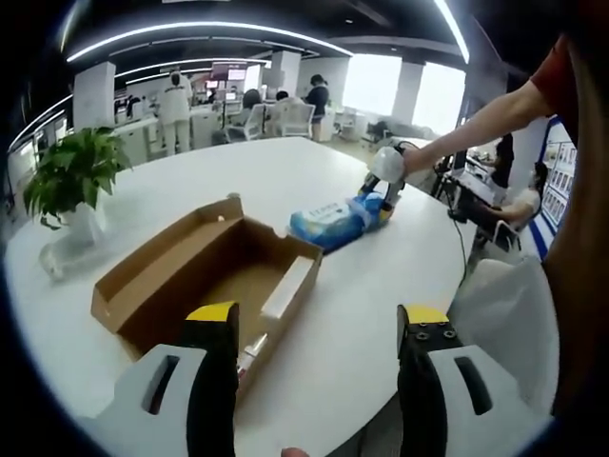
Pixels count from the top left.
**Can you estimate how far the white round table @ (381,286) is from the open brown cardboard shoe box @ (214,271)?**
About 30.7 cm.

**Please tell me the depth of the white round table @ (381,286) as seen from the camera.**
About 36.5 cm.

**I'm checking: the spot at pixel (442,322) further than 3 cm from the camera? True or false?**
True.

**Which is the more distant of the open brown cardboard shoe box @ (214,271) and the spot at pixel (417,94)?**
The spot at pixel (417,94).

